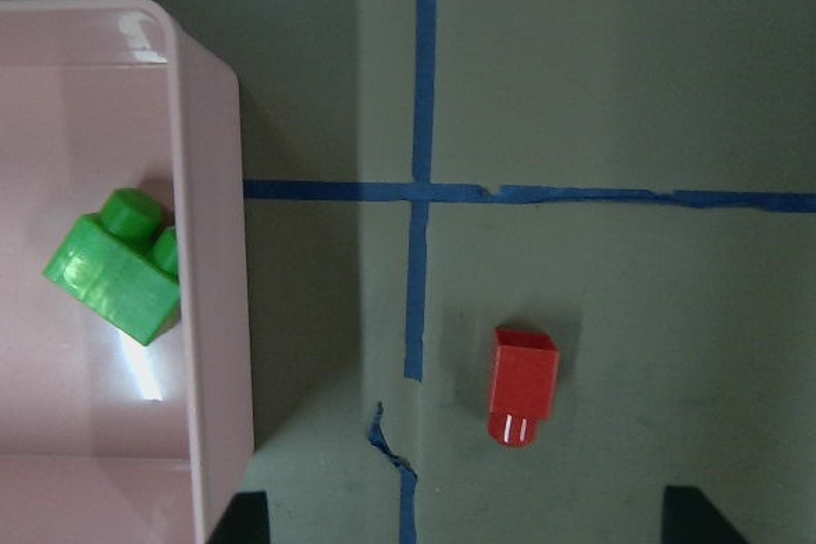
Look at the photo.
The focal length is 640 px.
Prompt: would 4 inches of forward travel leave the gripper short of the green block at column 113, row 265
Response: Yes.

Prompt: State the lateral offset of the green block at column 113, row 265 with respect to the gripper tips.
Response: Left 6.3 inches.

